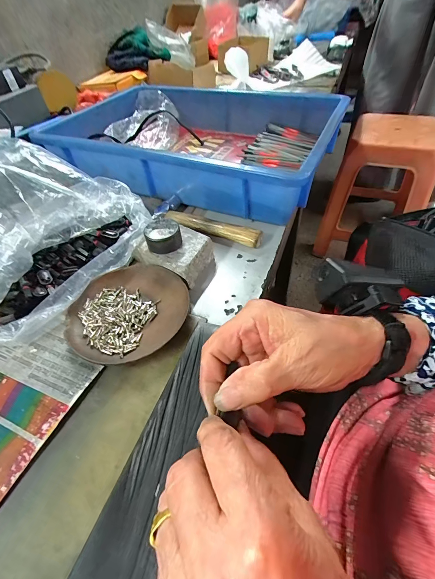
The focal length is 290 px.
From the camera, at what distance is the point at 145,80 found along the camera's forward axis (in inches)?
30.43

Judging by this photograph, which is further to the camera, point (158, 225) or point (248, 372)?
point (158, 225)

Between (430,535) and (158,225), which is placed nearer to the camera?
(430,535)

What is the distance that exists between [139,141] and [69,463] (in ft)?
1.704

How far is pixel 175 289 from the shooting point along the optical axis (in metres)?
0.291

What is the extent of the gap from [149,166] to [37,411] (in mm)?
308

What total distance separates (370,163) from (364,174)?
1.234ft

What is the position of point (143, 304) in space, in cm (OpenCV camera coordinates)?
(-7.4, 1.5, 28.8)

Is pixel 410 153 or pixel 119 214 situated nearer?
pixel 119 214

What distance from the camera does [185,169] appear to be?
1.178 feet

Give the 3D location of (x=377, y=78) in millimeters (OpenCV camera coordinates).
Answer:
(599, -789, 1079)

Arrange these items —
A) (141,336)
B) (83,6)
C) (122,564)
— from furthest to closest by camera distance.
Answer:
(83,6) > (141,336) > (122,564)

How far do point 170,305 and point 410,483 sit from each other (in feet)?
0.742

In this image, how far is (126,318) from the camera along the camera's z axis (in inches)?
10.86

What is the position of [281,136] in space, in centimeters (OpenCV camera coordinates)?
(11.2, -27.1, 50.8)

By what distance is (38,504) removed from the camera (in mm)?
188

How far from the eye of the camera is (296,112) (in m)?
0.506

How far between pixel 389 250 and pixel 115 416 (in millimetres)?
445

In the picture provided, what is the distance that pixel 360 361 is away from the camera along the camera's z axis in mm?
180

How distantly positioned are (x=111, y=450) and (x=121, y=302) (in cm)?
13.4

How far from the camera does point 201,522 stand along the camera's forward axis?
114 mm

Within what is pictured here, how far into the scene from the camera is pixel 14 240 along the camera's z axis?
0.301 m

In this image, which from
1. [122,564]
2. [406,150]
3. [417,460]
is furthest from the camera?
[406,150]
